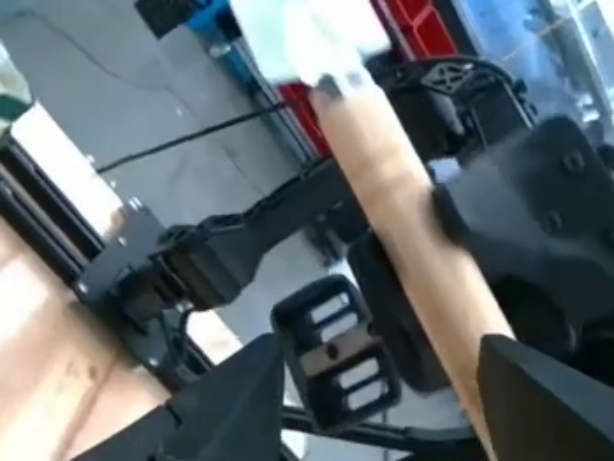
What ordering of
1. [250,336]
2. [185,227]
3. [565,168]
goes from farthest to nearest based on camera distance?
1. [250,336]
2. [185,227]
3. [565,168]

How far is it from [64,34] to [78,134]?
59.7 cm

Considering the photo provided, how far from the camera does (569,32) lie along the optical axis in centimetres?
443.5

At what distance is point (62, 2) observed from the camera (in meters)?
2.768

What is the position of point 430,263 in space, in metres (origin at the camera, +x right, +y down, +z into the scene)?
(0.028, 0.008, 0.130)

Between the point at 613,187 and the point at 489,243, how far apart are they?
54 millimetres

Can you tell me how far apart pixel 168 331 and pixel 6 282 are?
0.176 m

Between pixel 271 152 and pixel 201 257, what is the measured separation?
3911mm

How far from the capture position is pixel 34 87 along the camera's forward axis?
224.4 centimetres

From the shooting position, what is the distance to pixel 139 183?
259.7cm

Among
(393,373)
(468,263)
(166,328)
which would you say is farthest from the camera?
(166,328)

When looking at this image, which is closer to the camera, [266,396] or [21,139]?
[266,396]

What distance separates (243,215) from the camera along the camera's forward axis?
58.5cm

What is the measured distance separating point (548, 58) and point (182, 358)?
4.657 meters

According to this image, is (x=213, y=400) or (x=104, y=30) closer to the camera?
(x=213, y=400)

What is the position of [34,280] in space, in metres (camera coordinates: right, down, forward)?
(-0.263, 0.049, 0.559)

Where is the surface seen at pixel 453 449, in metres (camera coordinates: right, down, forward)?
(0.173, 0.258, 0.648)

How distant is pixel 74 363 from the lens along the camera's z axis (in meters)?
0.548

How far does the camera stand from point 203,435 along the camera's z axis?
6.6 centimetres

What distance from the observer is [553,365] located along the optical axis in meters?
0.086

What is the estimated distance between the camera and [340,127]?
0.141 m

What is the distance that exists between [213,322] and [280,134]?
4018mm

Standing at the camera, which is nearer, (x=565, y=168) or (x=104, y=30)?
(x=565, y=168)
